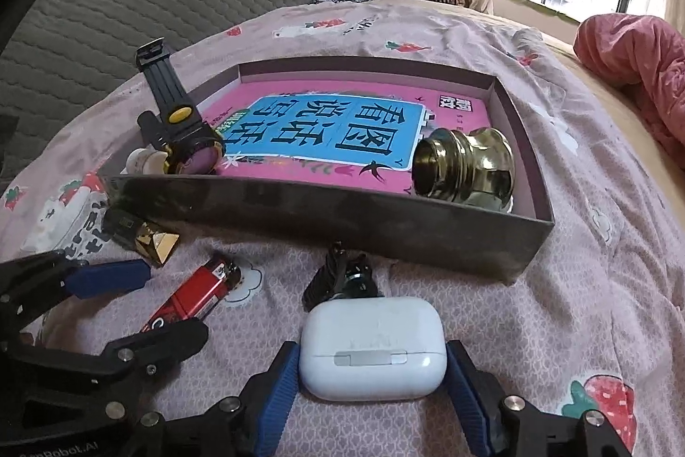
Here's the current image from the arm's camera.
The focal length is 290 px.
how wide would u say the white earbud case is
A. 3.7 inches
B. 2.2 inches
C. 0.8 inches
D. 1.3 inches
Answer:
B. 2.2 inches
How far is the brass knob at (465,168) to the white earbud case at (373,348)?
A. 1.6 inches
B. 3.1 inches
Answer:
B. 3.1 inches
